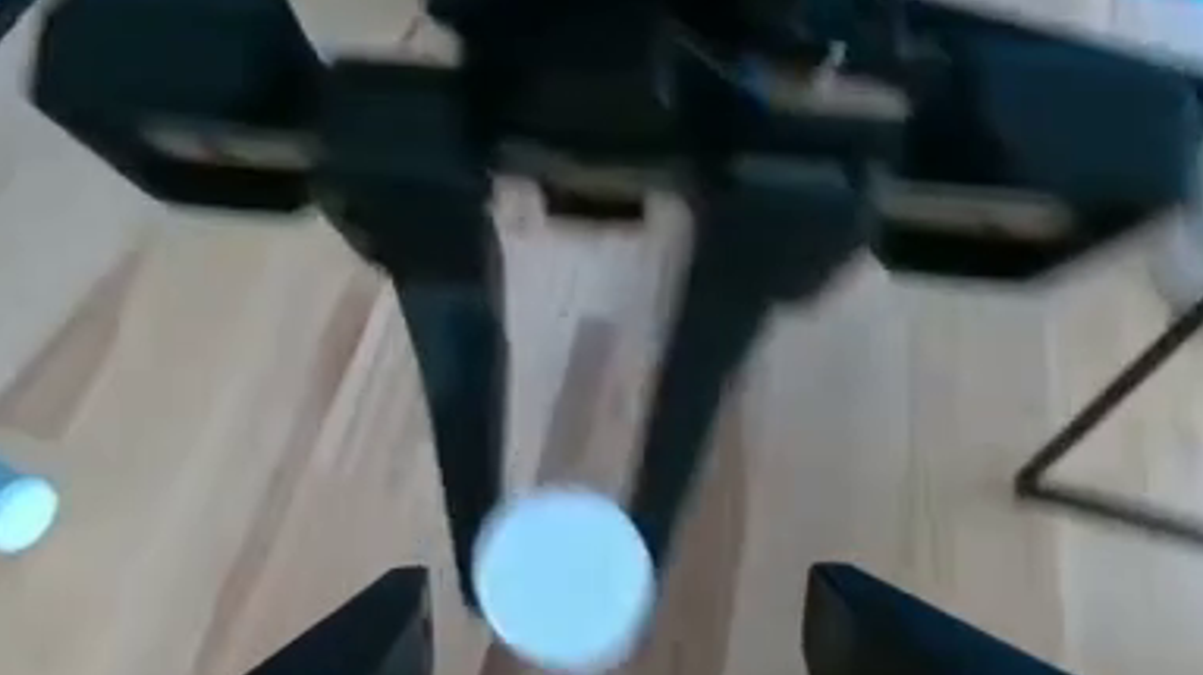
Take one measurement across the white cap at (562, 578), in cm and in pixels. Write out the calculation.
True size ≈ 2.5 cm
Endpoints: (523, 658), (603, 497)
Size in pixels = √((603 - 523)² + (658 - 497)²) = 180 px
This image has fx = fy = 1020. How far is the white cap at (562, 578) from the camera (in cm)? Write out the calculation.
Distance from the camera = focal length × true size / size in pixels = 1020 × 2.5 / 180 = 14.2 cm
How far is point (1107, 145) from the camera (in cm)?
15.5
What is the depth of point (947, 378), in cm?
47.3
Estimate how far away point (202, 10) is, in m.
0.155
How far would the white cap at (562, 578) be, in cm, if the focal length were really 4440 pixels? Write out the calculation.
Distance from the camera = focal length × true size / size in pixels = 4440 × 2.5 / 180 = 61.7 cm
